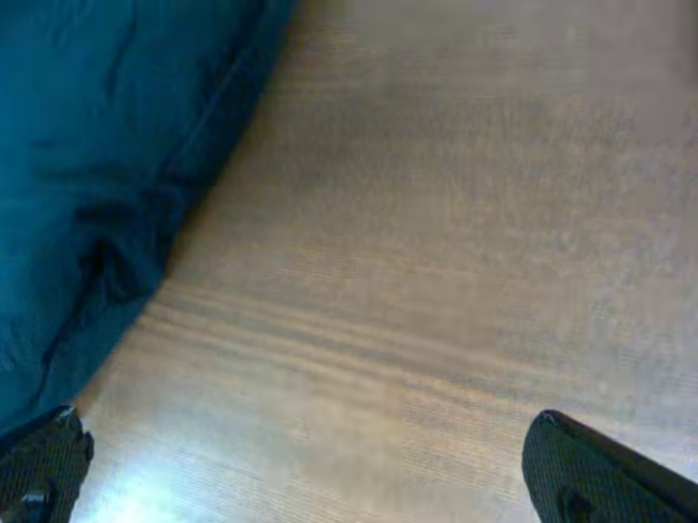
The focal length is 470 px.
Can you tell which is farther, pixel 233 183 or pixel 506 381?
pixel 233 183

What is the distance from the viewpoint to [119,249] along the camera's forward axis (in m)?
0.323

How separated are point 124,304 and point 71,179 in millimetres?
101

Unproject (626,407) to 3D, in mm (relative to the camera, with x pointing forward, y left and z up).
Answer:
(233, -129, -68)

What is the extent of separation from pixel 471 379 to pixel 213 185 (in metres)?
0.207

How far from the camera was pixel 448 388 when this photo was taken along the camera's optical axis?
0.842 feet

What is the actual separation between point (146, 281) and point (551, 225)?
0.255m

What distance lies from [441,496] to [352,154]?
0.198 meters

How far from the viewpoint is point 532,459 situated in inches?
3.83

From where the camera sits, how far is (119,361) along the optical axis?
32.4cm

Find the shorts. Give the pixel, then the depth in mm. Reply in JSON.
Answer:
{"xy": [34, 160], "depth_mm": 334}

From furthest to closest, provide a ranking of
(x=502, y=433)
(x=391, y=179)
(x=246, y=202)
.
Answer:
(x=246, y=202) → (x=391, y=179) → (x=502, y=433)

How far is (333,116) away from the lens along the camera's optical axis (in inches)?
11.83

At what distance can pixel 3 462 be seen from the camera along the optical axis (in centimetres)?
6.5

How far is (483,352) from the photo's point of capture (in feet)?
0.834

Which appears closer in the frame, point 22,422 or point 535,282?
point 535,282

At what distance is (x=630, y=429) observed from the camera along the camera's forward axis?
0.757 feet

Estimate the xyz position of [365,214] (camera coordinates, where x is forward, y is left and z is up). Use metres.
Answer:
(0.285, -0.009, 0.028)
